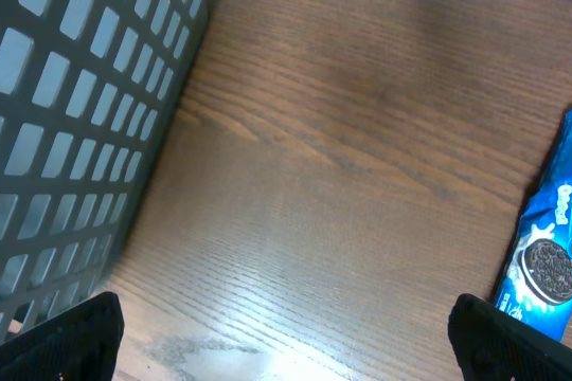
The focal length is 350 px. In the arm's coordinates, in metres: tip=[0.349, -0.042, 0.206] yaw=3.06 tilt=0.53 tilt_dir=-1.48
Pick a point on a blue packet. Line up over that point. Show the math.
Blue packet: pixel (561, 223)
Spot straight below the gripper: (306, 243)
Error right in the picture ~ 0.196 m
Error up in the picture ~ 0.021 m
Picture right, in the arm's axes = (cos(yaw), sin(yaw)) = (cos(3.06), sin(3.06)) = (-0.997, 0.082)
Picture up, in the arm's axes = (-sin(yaw), cos(yaw)) = (-0.082, -0.997)
Move = error right * picture right + error up * picture up = 0.196 * (-0.997, 0.082) + 0.021 * (-0.082, -0.997) = (-0.197, -0.005) m
New position = tip + move = (0.349, -0.042) + (-0.197, -0.005) = (0.152, -0.047) m
Distance to move = sqrt((-0.197)**2 + (-0.005)**2) = 0.197 m
Lined up already (within 0.02 m)? 0.197 >= 0.02, so no
